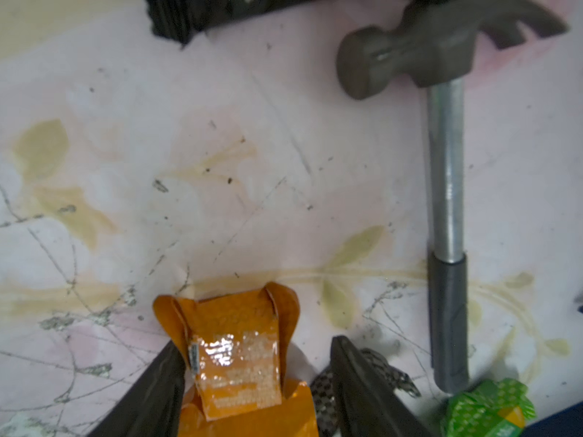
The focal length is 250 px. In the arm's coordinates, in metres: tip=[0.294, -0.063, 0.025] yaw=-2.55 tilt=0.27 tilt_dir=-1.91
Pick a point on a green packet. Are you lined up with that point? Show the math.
Green packet: at (490, 412)
Where the gripper would land: (259, 351)
Error right in the picture: about 0.133 m
Error up in the picture: about -0.066 m
Picture right, in the arm's axes = (cos(yaw), sin(yaw)) = (cos(-2.55), sin(-2.55)) = (-0.830, -0.558)
Picture up, in the arm's axes = (-sin(yaw), cos(yaw)) = (0.558, -0.830)
Move = error right * picture right + error up * picture up = 0.133 * (-0.830, -0.558) + (-0.066) * (0.558, -0.830) = (-0.147, -0.019) m
Goal = tip + move = (0.294, -0.063) + (-0.147, -0.019) = (0.147, -0.082) m
Distance to move = sqrt((-0.147)^2 + (-0.019)^2) = 0.148 m
Lined up (within 0.02 m)? 0.148 >= 0.02, so no
